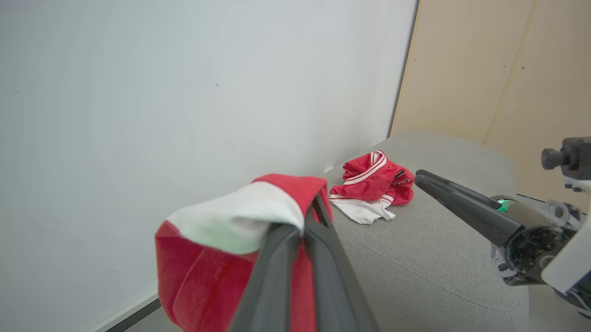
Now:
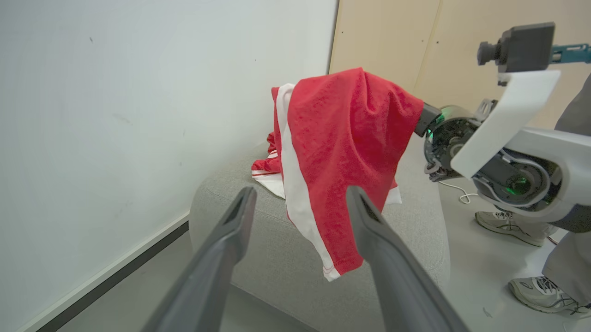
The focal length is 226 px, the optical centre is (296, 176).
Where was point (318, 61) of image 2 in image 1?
[388, 88]
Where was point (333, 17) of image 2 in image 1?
[406, 46]
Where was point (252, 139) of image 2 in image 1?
[324, 161]
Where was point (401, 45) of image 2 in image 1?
[480, 72]
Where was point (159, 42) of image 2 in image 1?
[260, 83]
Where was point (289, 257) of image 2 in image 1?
[360, 278]
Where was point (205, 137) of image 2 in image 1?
[283, 159]
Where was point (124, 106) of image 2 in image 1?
[230, 134]
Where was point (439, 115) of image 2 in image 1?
moved
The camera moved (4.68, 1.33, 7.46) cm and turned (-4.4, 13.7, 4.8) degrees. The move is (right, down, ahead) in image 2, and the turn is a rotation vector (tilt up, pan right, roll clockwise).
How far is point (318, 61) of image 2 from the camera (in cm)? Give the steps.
Same point in image 1: (388, 88)
Lens distortion: small
Without the rotation = (388, 88) rotated by (4.4, -13.7, -4.8) degrees = (324, 68)
Parallax in y = 68 - 61 = 7 px, too small to triangulate
Depth ≈ 141.0 cm
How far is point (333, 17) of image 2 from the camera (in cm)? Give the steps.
Same point in image 1: (406, 46)
Lens distortion: small
Without the rotation = (406, 46) rotated by (4.4, -13.7, -4.8) degrees = (337, 27)
Parallax in y = 27 - 17 = 10 px
Pixels from centre = 27 - 176 = -149 px
Depth = (focal length * move down - pixels from centre * move ahead) / parallax = (226 * 1.33 - (-149) * 7.46) / 10 = (300.58 - (-1111.54)) / 10 = 1412.12 / 10 = 141.2 cm
